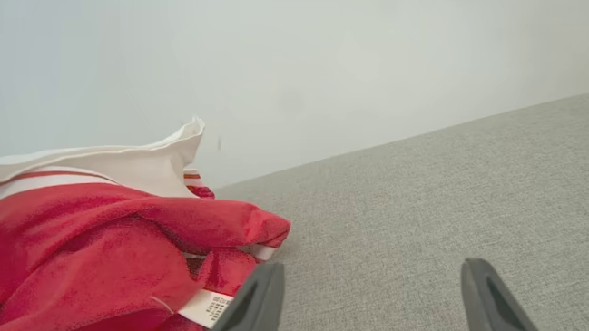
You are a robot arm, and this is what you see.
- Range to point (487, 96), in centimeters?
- I'd say 59.6 centimeters.
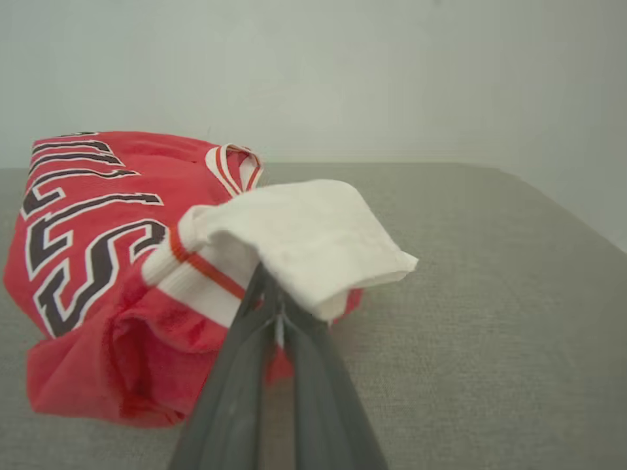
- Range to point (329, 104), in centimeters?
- I'd say 59.1 centimeters.
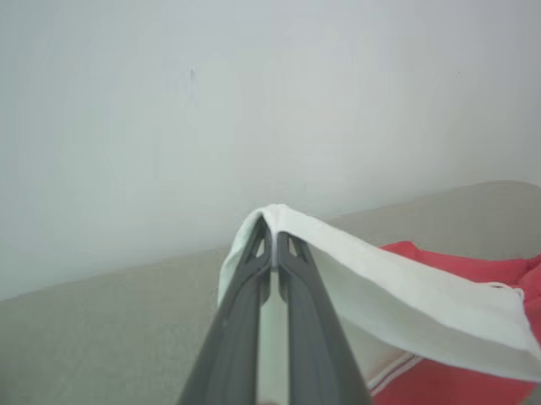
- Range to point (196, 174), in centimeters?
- I'd say 52.6 centimeters.
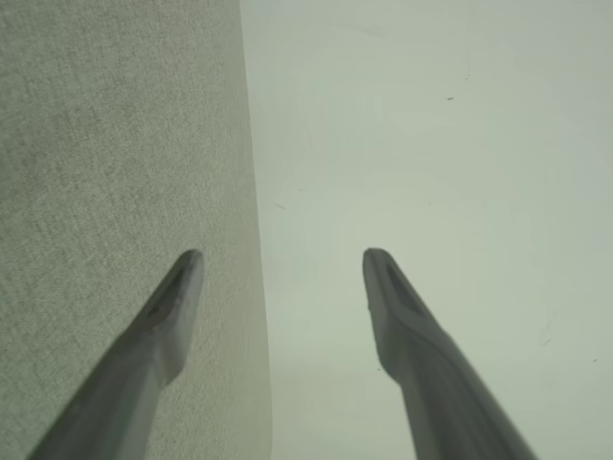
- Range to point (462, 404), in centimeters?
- I'd say 6.2 centimeters.
